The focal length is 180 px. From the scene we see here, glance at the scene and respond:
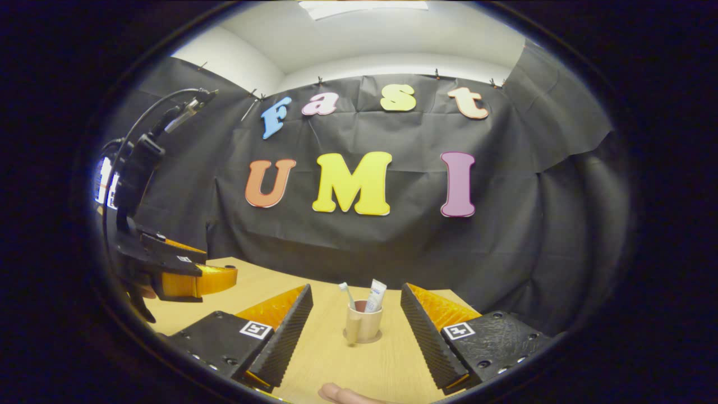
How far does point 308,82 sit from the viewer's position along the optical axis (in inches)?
40.48

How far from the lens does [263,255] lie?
799 mm

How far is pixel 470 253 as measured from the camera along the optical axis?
613mm

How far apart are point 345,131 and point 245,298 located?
0.932 m

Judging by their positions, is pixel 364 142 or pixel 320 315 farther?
pixel 364 142

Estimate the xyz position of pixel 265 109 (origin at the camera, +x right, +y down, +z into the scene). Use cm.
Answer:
(-72.4, -83.2, 103.8)

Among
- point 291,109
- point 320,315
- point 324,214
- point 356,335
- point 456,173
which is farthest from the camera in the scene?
point 291,109

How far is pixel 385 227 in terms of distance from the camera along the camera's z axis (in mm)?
728

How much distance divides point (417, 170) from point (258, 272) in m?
0.874

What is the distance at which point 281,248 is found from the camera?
2.581 ft

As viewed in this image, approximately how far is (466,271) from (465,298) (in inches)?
5.83

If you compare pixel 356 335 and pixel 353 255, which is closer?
pixel 356 335

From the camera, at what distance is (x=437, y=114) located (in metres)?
0.767

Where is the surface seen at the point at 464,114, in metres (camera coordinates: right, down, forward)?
(0.534, -0.539, 0.707)

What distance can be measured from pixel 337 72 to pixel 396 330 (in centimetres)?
167.6

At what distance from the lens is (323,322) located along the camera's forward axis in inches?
14.25

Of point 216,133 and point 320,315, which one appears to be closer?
point 320,315

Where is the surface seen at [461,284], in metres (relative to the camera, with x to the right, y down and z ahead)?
(0.421, 0.372, 0.606)

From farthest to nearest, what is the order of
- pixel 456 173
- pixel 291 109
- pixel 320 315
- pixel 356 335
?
pixel 291 109, pixel 456 173, pixel 320 315, pixel 356 335

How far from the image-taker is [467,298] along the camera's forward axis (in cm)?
58.0

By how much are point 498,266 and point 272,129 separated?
1486 mm

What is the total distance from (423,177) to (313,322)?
2.299 feet

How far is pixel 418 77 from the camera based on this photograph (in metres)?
0.821
